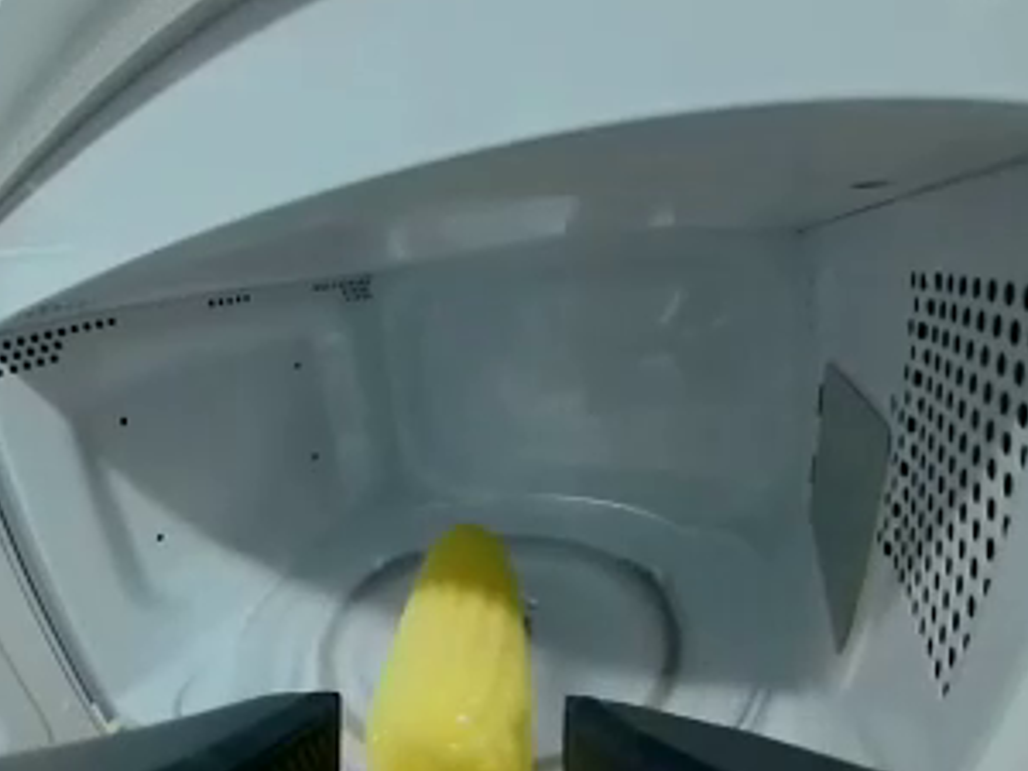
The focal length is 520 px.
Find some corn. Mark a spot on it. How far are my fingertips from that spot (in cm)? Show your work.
Where the fingertips would meet: at (423, 704), depth ≈ 10.7 cm
Corn: at (450, 711), depth ≈ 14.1 cm
Ahead = object depth - fingertip depth = 14.1 - 10.7 = 3.4 cm
Right of the fingertips ≈ 0.6 cm
Down from the fingertips ≈ 2.0 cm
Total distance = √(ahead² + right² + down²) = √(3.4² + 0.6² + 2.0²) = 4.0 cm
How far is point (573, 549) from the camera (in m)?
0.295
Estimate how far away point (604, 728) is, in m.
0.082
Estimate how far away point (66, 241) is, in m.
0.096
